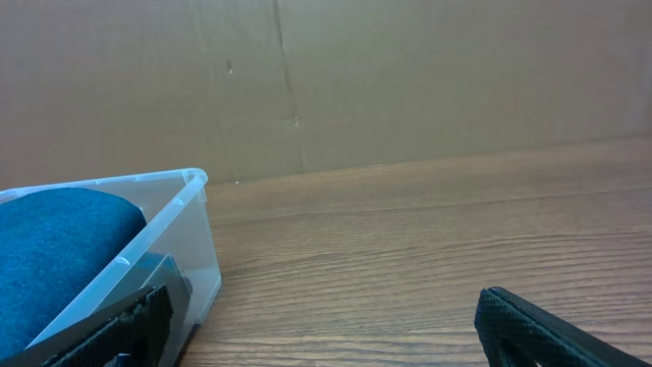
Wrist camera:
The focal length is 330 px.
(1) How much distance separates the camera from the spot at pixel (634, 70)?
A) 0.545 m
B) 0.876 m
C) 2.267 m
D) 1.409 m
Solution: A
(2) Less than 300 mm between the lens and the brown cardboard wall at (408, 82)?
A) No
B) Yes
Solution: A
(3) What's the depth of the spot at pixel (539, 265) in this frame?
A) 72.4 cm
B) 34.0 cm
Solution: B
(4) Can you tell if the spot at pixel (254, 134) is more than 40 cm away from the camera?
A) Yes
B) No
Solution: A
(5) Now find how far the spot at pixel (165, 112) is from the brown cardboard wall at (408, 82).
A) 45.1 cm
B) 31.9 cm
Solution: A
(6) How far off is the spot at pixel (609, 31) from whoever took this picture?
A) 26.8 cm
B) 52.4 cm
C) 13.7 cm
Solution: B
